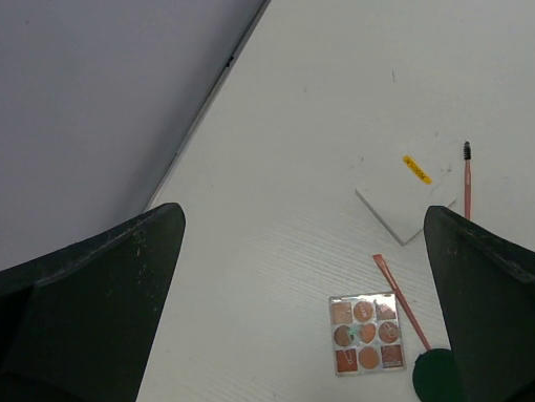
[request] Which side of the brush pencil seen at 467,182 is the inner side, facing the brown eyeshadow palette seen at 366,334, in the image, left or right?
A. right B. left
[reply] B
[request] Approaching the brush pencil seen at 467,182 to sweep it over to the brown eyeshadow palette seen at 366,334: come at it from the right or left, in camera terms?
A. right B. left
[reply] A
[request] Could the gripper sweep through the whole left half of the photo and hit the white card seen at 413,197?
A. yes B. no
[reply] B
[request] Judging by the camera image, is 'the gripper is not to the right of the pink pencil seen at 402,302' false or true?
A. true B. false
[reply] A
